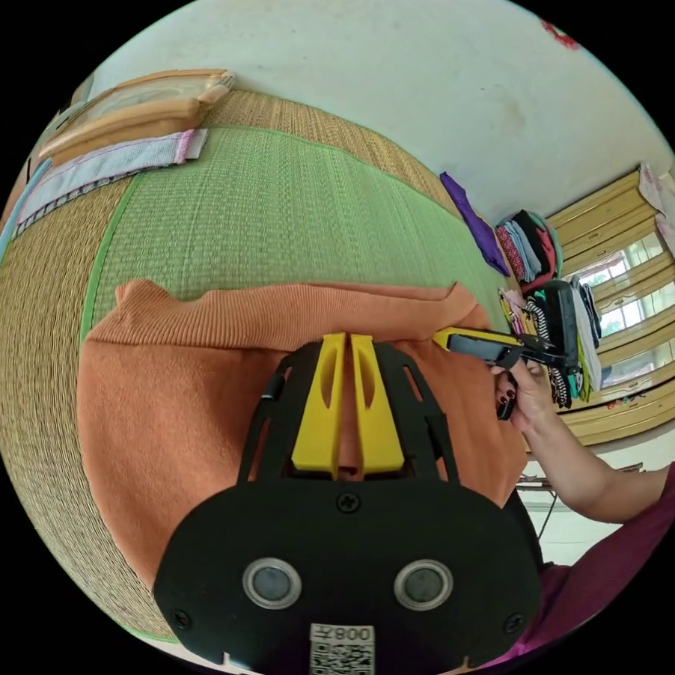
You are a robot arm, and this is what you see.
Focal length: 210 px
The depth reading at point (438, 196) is 86.3 cm.
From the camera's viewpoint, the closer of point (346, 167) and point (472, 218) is point (346, 167).
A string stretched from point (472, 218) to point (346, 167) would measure 94.8 cm.
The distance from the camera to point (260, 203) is 33.0 cm.
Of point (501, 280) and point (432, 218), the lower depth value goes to point (432, 218).
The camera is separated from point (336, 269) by 37.5 cm.
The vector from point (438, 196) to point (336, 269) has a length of 93.3 cm.
